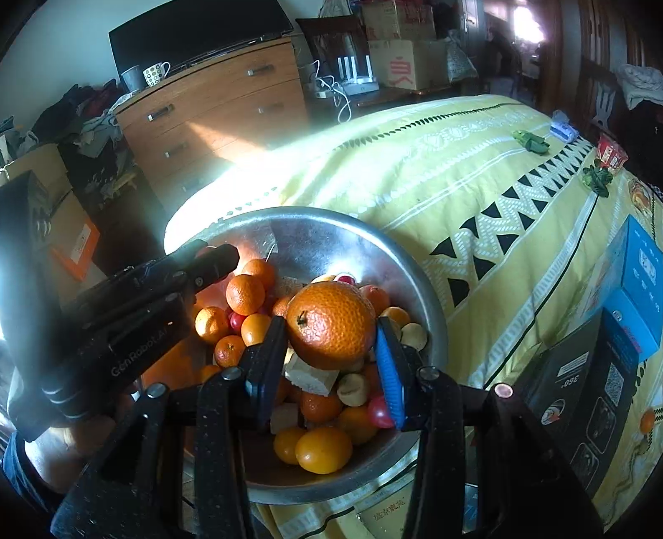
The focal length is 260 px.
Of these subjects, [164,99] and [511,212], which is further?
[164,99]

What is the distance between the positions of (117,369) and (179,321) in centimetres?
3.7

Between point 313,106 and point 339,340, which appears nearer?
point 339,340

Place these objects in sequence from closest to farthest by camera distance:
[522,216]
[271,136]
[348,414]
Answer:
[348,414], [522,216], [271,136]

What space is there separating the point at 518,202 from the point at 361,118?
0.436 metres

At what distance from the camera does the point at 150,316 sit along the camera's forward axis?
8.9 centimetres

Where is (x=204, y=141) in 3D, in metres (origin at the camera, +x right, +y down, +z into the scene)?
(-0.507, -0.513, 0.850)

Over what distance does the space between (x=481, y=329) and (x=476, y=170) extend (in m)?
0.327

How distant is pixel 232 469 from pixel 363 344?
73mm

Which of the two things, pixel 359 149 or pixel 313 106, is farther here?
pixel 313 106

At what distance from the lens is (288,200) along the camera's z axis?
39.0 cm

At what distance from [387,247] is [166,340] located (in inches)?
8.28

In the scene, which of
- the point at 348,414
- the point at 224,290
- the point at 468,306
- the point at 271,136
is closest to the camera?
the point at 348,414

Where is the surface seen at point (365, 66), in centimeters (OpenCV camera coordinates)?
(19.8, -113.4, 110.3)

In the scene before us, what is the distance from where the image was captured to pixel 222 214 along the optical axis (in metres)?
0.397

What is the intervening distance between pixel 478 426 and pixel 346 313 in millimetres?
69

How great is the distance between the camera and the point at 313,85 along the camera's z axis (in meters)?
1.016

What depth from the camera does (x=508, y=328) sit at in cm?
23.2

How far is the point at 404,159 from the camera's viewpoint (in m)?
0.446

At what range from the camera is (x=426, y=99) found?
1.198m

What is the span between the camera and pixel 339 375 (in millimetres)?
181

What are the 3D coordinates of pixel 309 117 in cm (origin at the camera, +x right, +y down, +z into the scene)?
(-10.5, -74.0, 109.2)

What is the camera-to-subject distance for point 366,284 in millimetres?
272
